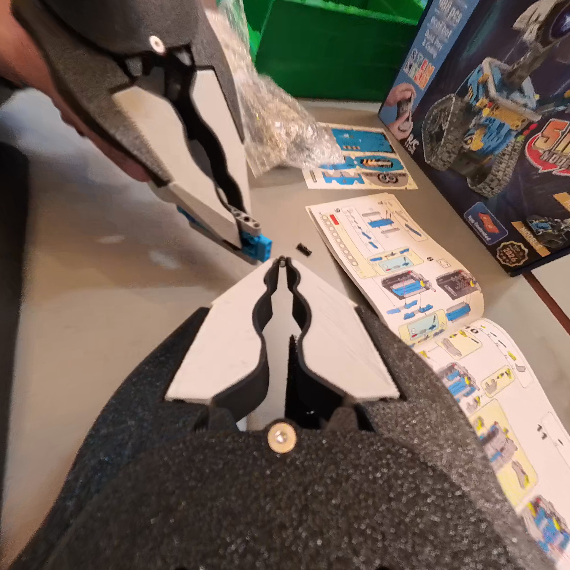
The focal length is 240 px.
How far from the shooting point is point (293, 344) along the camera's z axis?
0.20 metres

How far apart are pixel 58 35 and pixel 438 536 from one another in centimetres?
18.5

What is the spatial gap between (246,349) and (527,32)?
14.87 inches

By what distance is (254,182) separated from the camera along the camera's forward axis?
27.2 cm

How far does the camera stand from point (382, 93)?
1.354 ft

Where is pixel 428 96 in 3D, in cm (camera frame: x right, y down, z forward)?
(19.1, -25.1, 31.7)

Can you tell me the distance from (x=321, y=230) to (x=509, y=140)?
0.730 feet

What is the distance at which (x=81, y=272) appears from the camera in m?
0.19

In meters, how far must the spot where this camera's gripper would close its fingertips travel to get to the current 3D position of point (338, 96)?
0.39

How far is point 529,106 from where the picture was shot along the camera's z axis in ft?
0.77

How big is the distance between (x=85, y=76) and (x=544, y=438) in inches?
15.30

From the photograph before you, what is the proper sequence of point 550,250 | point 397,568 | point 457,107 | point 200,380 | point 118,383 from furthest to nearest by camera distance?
point 457,107, point 550,250, point 118,383, point 200,380, point 397,568

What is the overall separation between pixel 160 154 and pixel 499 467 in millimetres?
315

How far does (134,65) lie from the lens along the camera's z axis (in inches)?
4.38

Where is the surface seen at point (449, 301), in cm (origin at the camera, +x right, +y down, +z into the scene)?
(15.9, 1.6, 23.1)

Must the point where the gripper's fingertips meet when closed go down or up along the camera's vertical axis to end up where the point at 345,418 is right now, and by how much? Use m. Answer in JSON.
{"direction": "down", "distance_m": 0.047}

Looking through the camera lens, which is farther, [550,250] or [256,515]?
[550,250]

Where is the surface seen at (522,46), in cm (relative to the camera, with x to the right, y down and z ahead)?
(22.6, -22.7, 22.8)

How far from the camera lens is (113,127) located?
0.11 metres

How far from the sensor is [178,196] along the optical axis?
0.14 m

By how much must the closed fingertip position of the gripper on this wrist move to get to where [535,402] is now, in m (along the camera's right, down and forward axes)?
(0.226, 0.121, 0.063)

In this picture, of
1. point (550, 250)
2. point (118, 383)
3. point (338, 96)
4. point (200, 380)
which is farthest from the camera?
point (338, 96)

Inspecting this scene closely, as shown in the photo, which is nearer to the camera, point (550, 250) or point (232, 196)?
point (232, 196)

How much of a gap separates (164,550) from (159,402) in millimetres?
30

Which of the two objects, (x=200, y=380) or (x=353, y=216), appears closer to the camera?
(x=200, y=380)

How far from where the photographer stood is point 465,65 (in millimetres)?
272

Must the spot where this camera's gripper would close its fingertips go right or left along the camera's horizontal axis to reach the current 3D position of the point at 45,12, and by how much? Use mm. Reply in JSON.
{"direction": "left", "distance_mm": 88}
